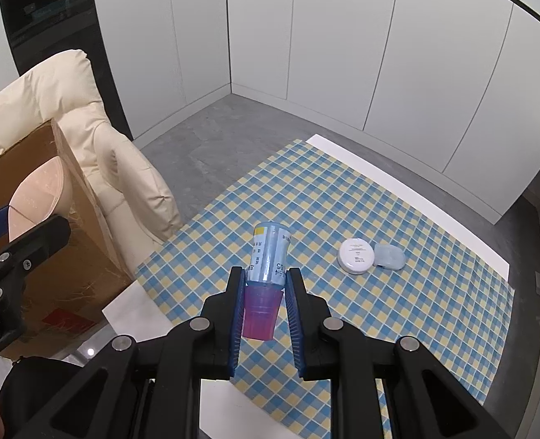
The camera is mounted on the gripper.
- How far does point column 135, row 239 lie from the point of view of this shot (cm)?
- ~42.5 centimetres.
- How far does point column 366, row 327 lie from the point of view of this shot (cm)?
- ~30.8 centimetres.
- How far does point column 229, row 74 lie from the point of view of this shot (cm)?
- ~141.5 centimetres.
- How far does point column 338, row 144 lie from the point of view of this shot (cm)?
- ~124.8 centimetres.
